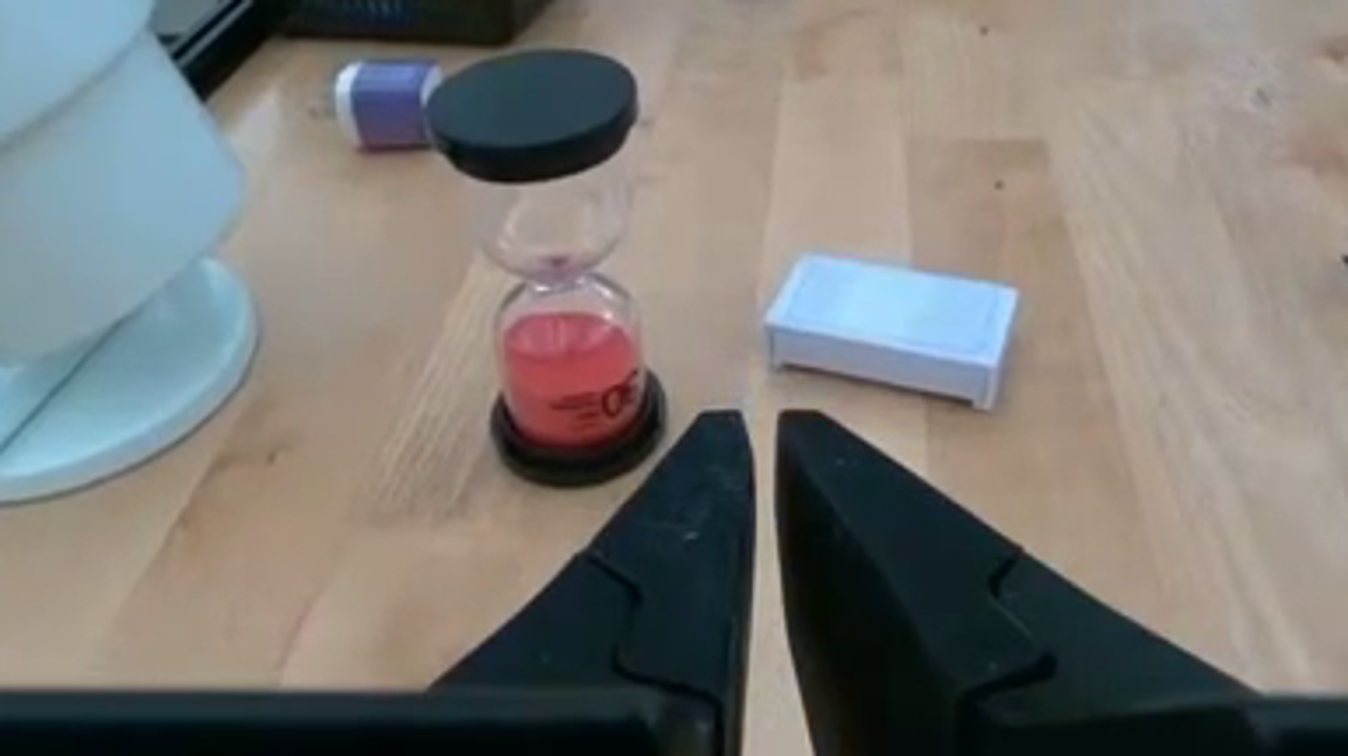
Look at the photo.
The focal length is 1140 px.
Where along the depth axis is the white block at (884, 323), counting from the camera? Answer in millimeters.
Around 295 millimeters
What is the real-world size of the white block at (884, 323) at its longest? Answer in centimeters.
Around 6.0 centimeters
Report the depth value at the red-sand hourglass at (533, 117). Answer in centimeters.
Around 23.6 centimeters
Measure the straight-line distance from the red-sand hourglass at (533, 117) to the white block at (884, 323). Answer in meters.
Around 0.114 meters
